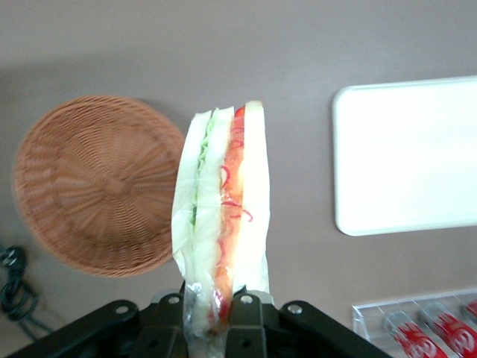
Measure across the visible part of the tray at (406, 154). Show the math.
Actual span: about 26.7 cm
Edge pixels: (403, 83), (408, 230)
Apparent span = sqrt((408 - 403)^2 + (230 - 83)^2) = 147 px
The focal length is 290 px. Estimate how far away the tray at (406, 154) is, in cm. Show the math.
Distance from the camera = focal length * actual span / apparent span = 290 * 26.7 / 147 = 52.7 cm
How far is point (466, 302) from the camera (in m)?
0.567
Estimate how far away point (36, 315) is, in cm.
54.8
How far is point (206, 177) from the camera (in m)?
0.153
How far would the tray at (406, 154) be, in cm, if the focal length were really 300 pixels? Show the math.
Distance from the camera = focal length * actual span / apparent span = 300 * 26.7 / 147 = 54.5 cm
